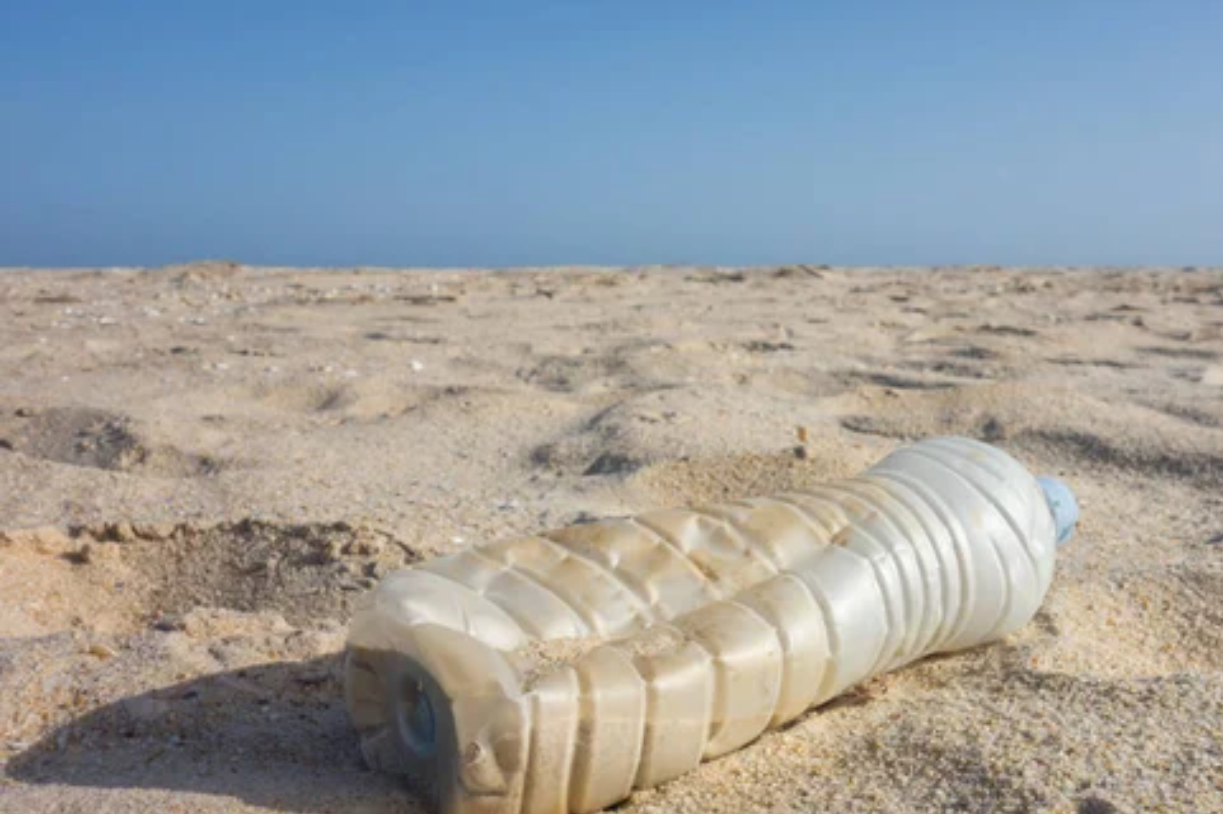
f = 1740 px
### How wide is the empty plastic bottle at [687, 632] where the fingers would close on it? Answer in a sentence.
I'd say 0.076 m.

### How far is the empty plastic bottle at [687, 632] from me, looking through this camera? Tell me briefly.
About 0.525 m from the camera.

